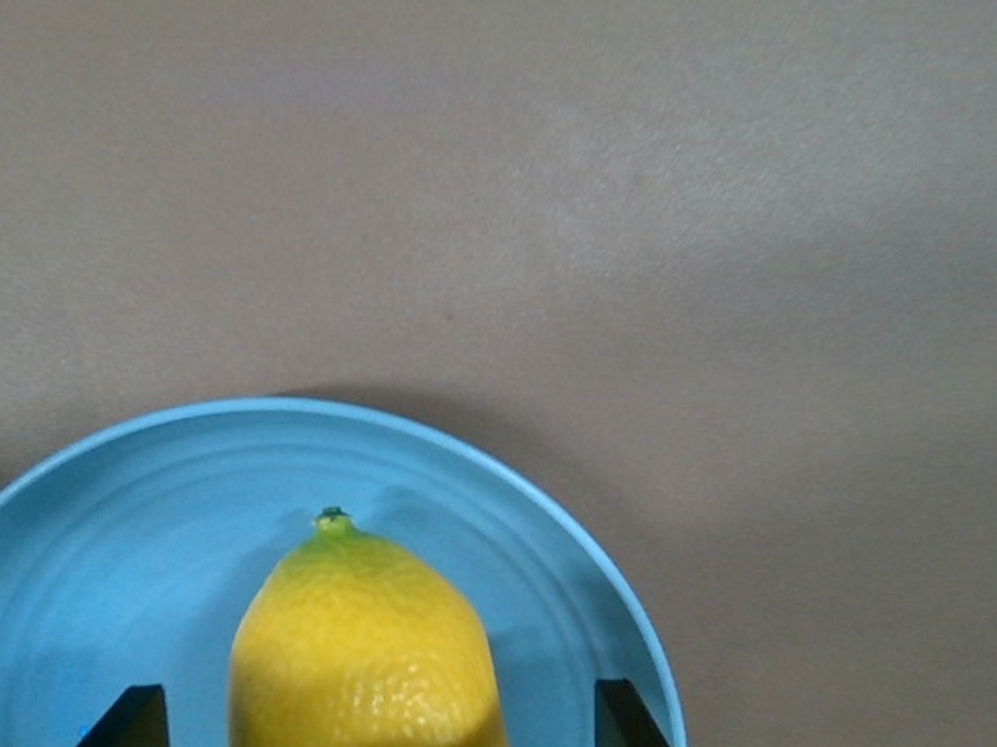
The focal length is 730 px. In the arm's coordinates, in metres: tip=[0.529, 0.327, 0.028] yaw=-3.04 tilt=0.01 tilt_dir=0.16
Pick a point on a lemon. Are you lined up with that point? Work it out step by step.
Lemon: at (365, 725)
Spot straight below the gripper: (383, 691)
Gap right in the picture ≈ -0.001 m
Gap up in the picture ≈ 0.011 m, ignoring height (the point only appears below the landing spot because of the viewpoint)
Picture right, in the arm's axes = (cos(yaw), sin(yaw)) = (cos(-3.04), sin(-3.04)) = (-0.995, -0.101)
Picture up, in the arm's axes = (-sin(yaw), cos(yaw)) = (0.101, -0.995)
Move = gap right × picture right + gap up × picture up = -0.001 × (-0.995, -0.101) + 0.011 × (0.101, -0.995) = (0.002, -0.011) m
New position = tip + move = (0.529, 0.327) + (0.002, -0.011) = (0.531, 0.316) m
Length of the move = √(0.002² + (-0.011)²) = 0.011 m
Lined up (within 0.02 m)? 0.011 < 0.02, so yes
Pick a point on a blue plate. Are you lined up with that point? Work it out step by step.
Blue plate: at (113, 570)
Spot straight below the gripper: (383, 691)
Gap right in the picture ≈ -0.067 m
Gap up in the picture ≈ 0.024 m
Picture right, in the arm's axes = (cos(yaw), sin(yaw)) = (cos(-3.04), sin(-3.04)) = (-0.995, -0.101)
Picture up, in the arm's axes = (-sin(yaw), cos(yaw)) = (0.101, -0.995)
Move = gap right × picture right + gap up × picture up = -0.067 × (-0.995, -0.101) + 0.024 × (0.101, -0.995) = (0.069, -0.017) m
New position = tip + move = (0.529, 0.327) + (0.069, -0.017) = (0.598, 0.310) m
Length of the move = √(0.069² + (-0.017)²) = 0.071 m
Lined up (within 0.02 m)? 0.071 ≥ 0.02, so no
